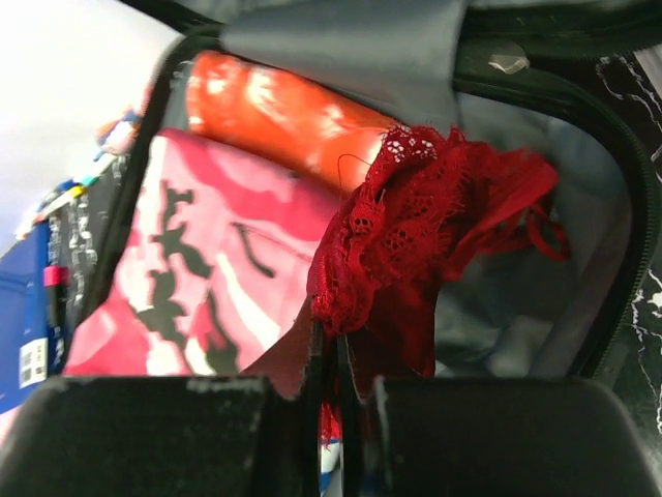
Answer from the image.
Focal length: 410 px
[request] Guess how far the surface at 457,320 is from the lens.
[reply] The picture puts the surface at 457,320 at a depth of 28.6 cm.
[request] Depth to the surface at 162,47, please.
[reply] From where the picture was taken, the surface at 162,47 is about 50.4 cm away.
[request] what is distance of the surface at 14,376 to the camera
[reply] The camera sees the surface at 14,376 at a depth of 69.3 cm.
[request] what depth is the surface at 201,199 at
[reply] The picture puts the surface at 201,199 at a depth of 32.1 cm.
